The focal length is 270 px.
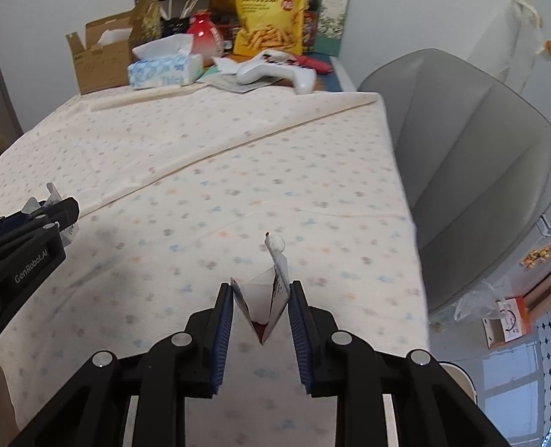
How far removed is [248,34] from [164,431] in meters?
0.79

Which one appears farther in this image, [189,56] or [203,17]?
[203,17]

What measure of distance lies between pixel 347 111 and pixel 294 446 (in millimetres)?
459

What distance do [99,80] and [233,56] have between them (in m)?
0.37

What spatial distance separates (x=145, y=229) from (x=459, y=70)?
0.65 metres

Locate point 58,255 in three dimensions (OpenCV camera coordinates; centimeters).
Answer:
(-9.9, 1.5, 9.2)

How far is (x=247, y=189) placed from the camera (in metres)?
0.27

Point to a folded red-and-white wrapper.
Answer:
(265, 309)

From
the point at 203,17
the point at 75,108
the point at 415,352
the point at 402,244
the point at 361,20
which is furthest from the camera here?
the point at 361,20

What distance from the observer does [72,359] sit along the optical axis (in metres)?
0.14

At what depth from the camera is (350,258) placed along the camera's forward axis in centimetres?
22.6

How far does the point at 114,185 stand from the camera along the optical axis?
0.25 m

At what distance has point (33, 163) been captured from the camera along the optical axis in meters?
0.29

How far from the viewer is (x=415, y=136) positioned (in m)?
0.51

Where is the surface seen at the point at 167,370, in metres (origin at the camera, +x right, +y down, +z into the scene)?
(-0.029, 0.041, 0.061)

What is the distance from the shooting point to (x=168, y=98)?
420 mm

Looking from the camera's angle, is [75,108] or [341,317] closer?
[341,317]

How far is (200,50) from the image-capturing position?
19.42 inches
